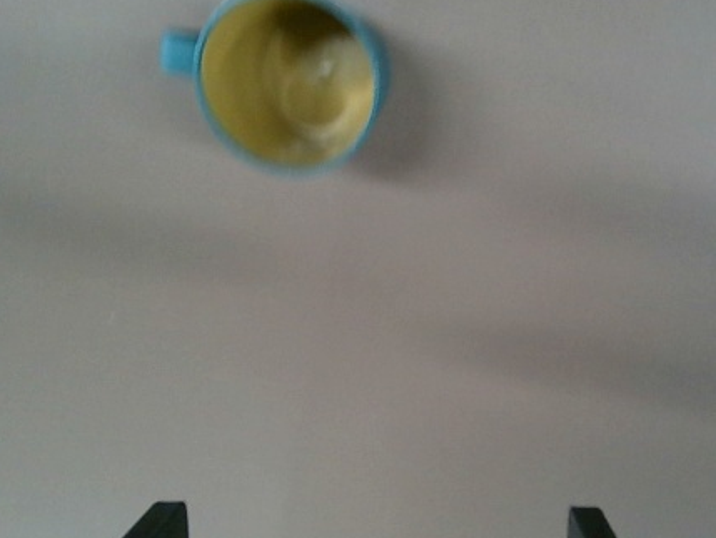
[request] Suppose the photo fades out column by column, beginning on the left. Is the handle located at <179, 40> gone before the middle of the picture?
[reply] yes
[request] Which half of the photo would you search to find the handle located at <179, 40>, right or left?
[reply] left
